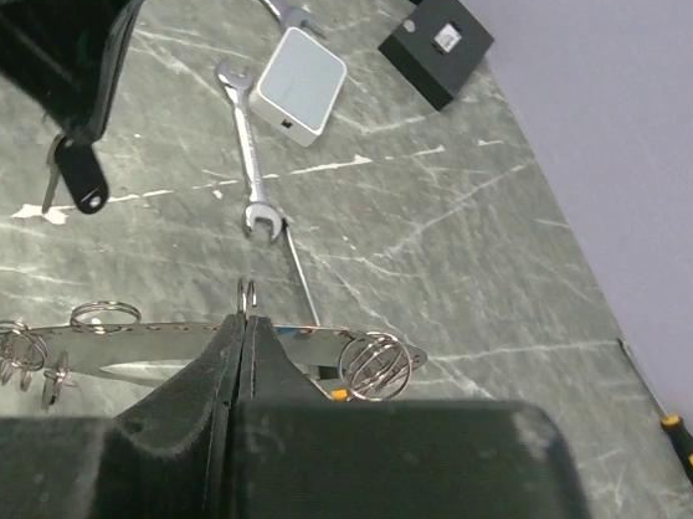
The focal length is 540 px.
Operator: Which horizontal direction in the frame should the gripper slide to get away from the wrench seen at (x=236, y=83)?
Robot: Right
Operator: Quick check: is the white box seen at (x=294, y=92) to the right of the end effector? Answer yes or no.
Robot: Yes
